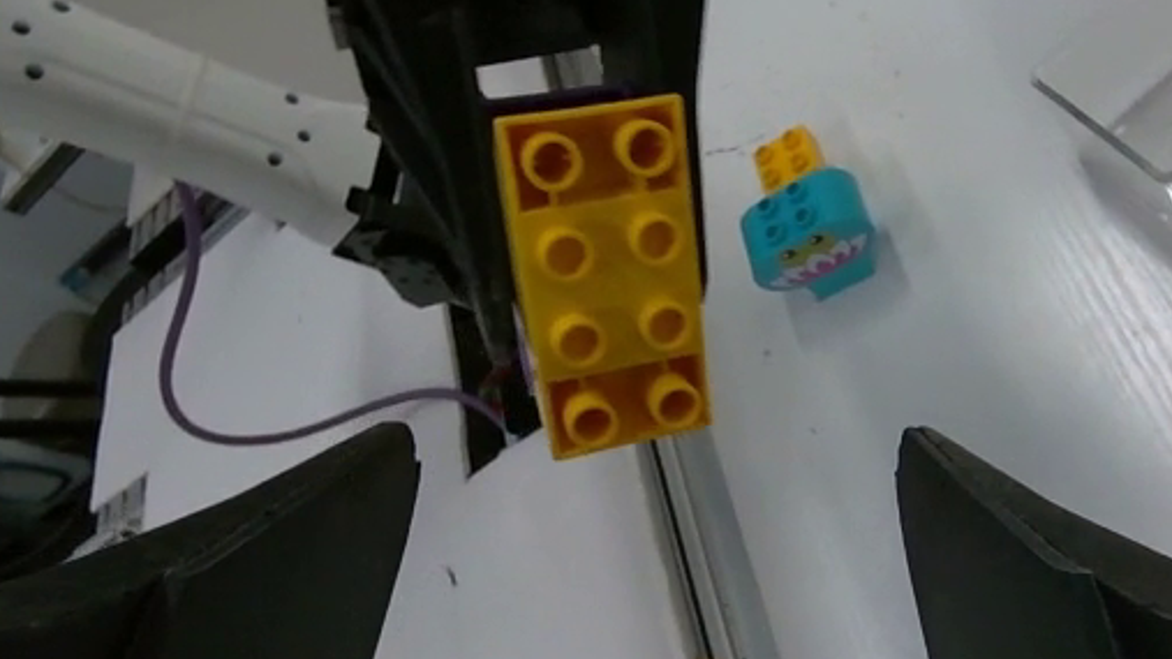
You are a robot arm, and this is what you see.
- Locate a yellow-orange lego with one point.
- (x=604, y=269)
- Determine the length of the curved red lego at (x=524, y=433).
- I don't see a curved red lego.
